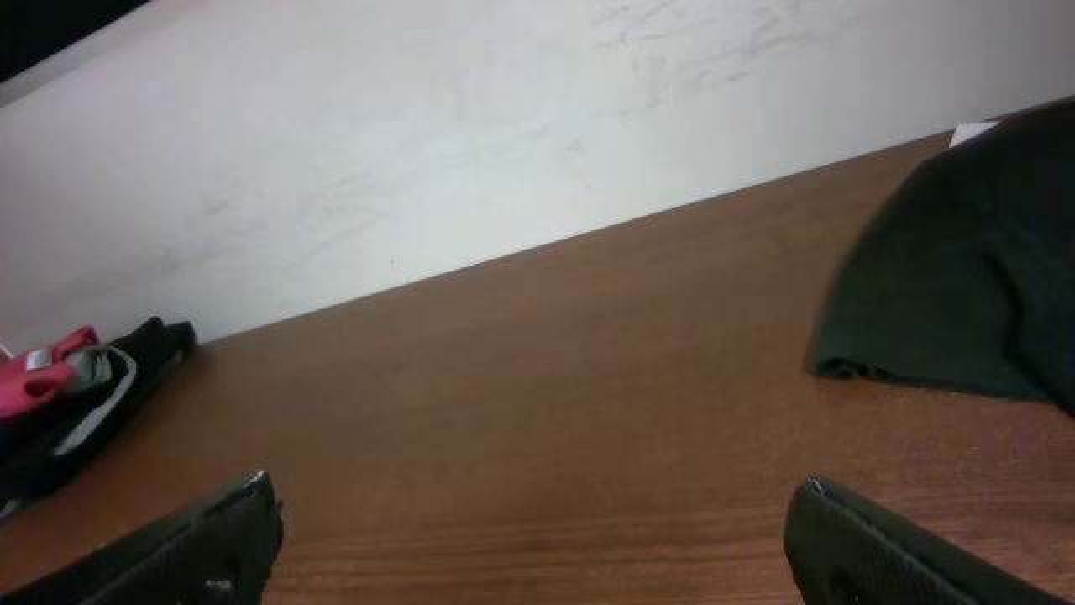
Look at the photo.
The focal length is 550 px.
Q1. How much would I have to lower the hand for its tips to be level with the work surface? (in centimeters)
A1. about 17.4 cm

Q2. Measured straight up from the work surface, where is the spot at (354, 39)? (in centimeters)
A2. about 27.5 cm

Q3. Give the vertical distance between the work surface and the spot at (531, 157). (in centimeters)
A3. about 10.2 cm

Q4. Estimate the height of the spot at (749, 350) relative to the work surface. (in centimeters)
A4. about 0.0 cm

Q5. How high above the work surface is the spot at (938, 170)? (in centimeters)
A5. about 2.3 cm

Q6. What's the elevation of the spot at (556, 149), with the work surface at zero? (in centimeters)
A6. about 10.2 cm

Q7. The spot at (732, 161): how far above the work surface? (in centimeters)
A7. about 3.1 cm

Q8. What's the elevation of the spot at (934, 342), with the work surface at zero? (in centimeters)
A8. about 0.0 cm

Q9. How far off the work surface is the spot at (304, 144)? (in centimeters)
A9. about 20.0 cm

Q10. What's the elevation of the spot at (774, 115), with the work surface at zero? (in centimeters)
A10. about 6.5 cm

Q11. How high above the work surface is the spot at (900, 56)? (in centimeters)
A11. about 8.2 cm

